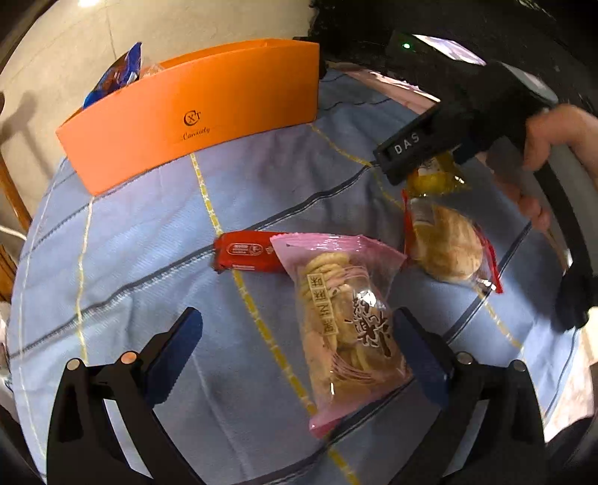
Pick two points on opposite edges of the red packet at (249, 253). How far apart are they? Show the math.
Physical span ≈ 2.7 cm
Edges: (249, 230), (249, 270)
Span in pixels = 270 - 230 = 40 px
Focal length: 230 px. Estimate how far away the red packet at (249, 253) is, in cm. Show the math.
Distance = focal length × physical span / span in pixels = 230 × 2.7 / 40 = 15.5 cm
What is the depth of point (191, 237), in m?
0.176
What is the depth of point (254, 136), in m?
0.262
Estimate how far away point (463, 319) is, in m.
0.129
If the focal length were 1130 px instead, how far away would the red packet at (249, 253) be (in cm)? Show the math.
Distance = focal length × physical span / span in pixels = 1130 × 2.7 / 40 = 76.3 cm
